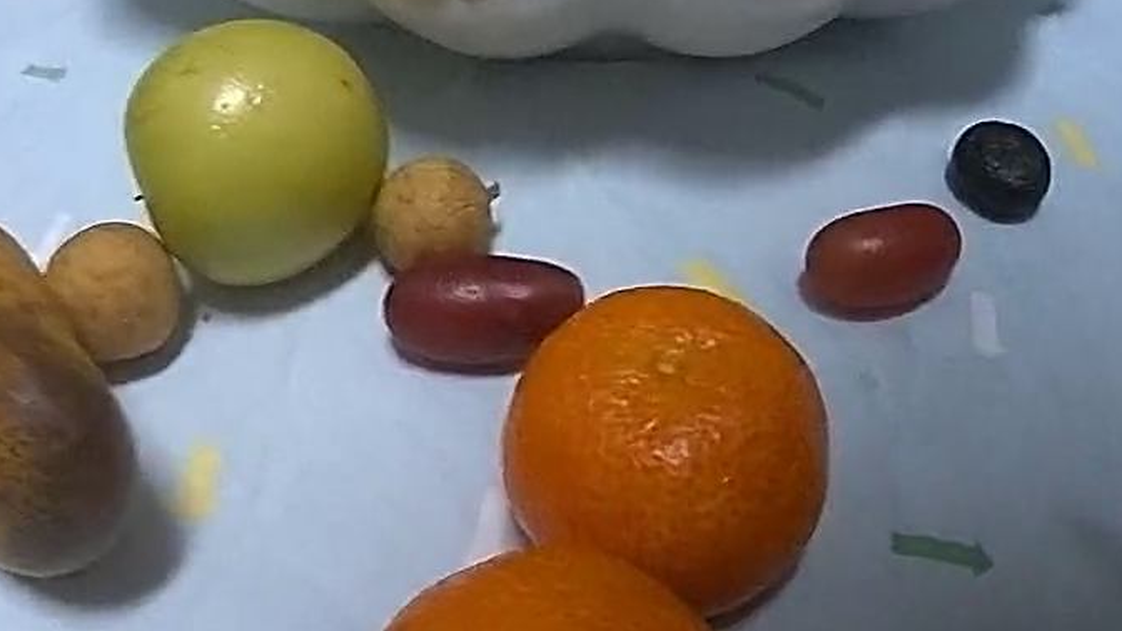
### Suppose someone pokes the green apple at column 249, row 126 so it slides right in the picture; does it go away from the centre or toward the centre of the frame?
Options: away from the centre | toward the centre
toward the centre

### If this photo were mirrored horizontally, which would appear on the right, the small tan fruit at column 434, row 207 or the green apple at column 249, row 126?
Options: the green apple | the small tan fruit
the green apple

